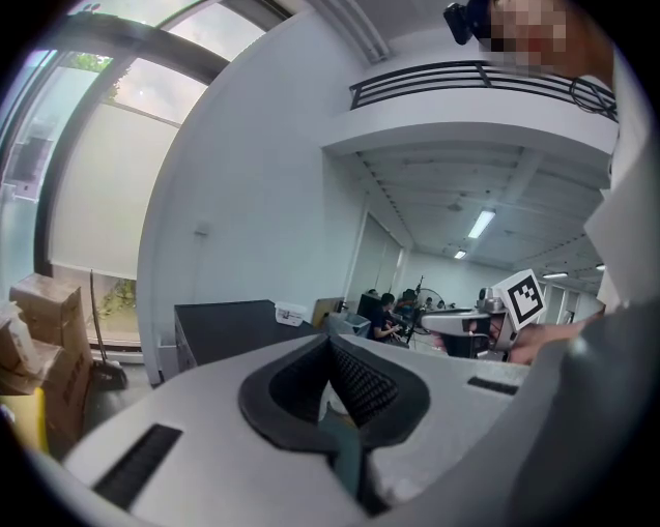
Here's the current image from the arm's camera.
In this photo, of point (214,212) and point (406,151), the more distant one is point (406,151).
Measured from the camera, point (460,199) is 1.96 meters away.
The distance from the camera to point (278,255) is 1.39 meters.
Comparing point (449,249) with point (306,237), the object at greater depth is point (449,249).
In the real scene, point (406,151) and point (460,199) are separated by 1.32 meters, point to point.
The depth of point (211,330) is 0.52 meters.
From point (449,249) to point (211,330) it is 6.09 meters.
